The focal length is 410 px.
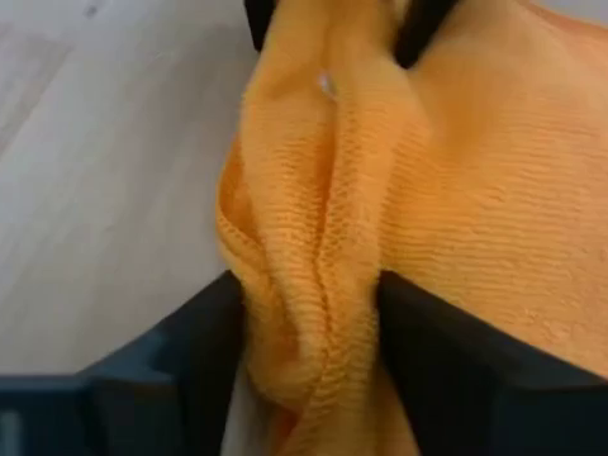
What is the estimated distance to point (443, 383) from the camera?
0.246 ft

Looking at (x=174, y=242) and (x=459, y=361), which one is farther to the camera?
(x=174, y=242)

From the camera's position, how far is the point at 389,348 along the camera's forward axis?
0.320 ft

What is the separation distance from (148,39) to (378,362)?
99 millimetres

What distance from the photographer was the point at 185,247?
0.091 meters

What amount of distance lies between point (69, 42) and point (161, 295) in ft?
0.234

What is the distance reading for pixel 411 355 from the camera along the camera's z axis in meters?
0.087

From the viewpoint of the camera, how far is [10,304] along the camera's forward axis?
8.0 centimetres

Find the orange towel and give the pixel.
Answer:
(308,271)

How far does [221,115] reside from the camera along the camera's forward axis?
101 millimetres

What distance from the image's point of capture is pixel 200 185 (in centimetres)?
9.6

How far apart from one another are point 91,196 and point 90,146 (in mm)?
13

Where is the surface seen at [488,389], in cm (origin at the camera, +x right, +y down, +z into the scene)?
(2.7, 2.4, 6.3)

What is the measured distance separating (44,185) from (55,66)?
0.106 ft

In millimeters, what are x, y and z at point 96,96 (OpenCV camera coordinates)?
(-51, -33, 98)

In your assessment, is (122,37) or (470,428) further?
(122,37)

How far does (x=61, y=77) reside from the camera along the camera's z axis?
99 mm

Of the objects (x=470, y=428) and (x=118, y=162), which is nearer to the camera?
(x=470, y=428)
